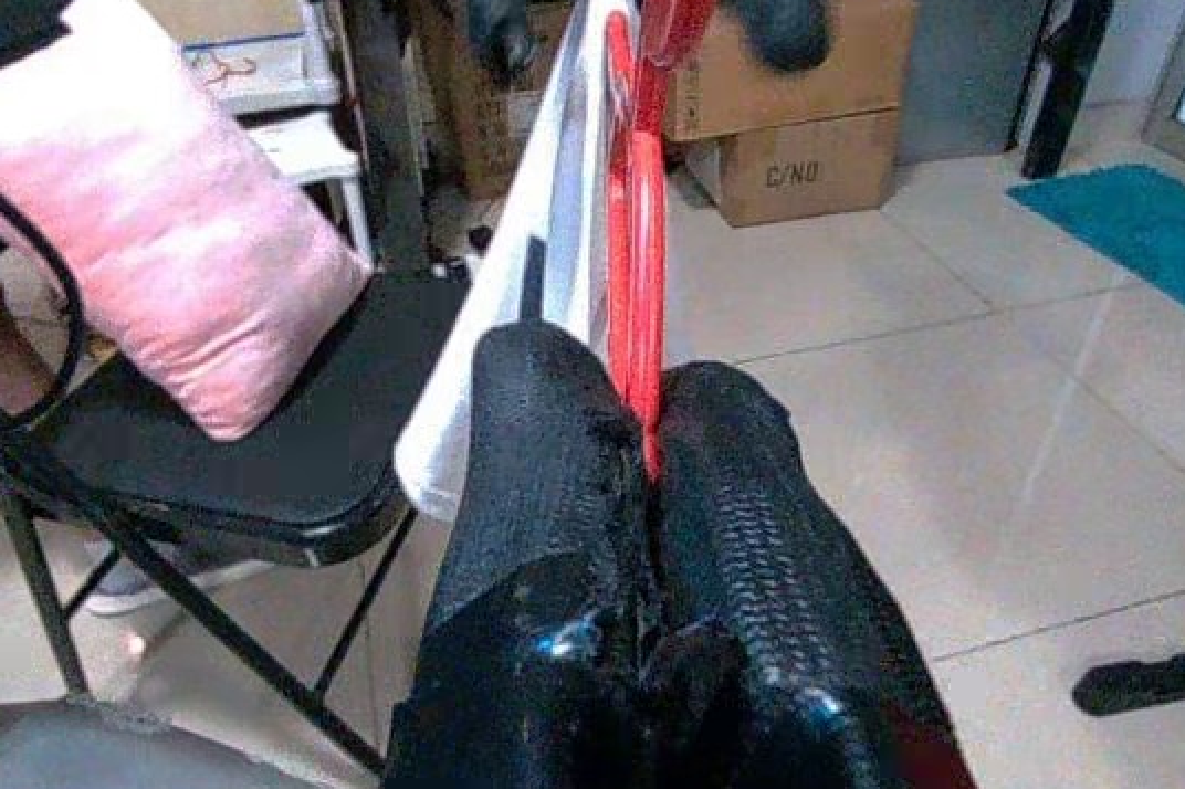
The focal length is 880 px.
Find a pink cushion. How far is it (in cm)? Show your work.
Pixel: (211, 268)
Edge pixels: (25, 57), (296, 373)
Apparent span = sqrt((296 - 25)^2 + (373 - 57)^2) = 416 px
Actual span ≈ 33.6 cm
Depth = focal length * actual span / apparent span = 880 * 33.6 / 416 = 71.1 cm
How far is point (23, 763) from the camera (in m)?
0.26
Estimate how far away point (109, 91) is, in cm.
72.3
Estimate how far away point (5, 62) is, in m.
0.70
